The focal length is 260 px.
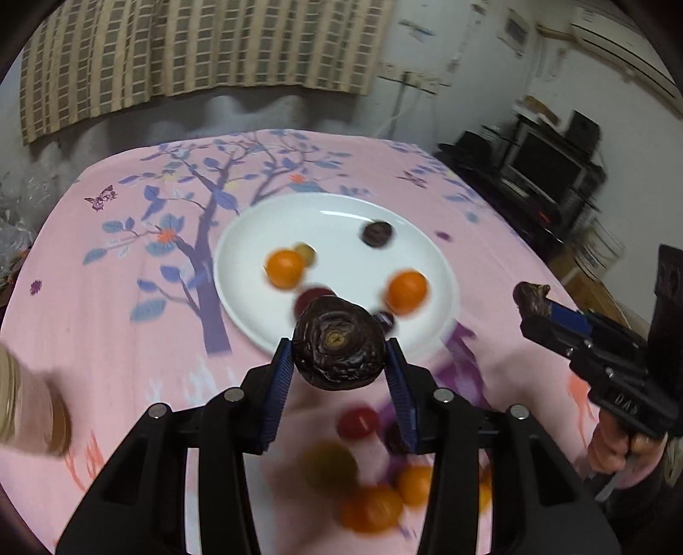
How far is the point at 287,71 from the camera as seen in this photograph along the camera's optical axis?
712 millimetres

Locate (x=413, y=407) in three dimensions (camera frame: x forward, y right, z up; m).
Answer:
(0.072, 0.023, -0.039)

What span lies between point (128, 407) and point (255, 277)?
0.18 m

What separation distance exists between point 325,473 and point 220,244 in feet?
0.73

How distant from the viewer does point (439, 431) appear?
0.207 ft

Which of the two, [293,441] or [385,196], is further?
[385,196]

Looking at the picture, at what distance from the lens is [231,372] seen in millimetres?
194

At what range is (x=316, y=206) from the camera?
1.130 feet

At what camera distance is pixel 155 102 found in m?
0.60

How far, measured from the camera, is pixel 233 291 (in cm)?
22.4

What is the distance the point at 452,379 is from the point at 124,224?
44.6 cm

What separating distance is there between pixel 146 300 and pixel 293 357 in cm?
20.0

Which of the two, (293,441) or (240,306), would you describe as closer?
(293,441)

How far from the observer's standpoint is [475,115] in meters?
1.09

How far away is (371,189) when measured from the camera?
0.45 m

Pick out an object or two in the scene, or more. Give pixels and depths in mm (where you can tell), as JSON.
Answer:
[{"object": "white plate", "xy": [239, 239], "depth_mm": 270}, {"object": "pink tablecloth", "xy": [106, 273]}, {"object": "dark wrinkled fruit", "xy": [339, 352], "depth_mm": 110}]

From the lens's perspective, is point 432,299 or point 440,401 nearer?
point 440,401

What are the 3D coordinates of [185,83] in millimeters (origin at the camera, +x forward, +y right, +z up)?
(524, -462, 602)
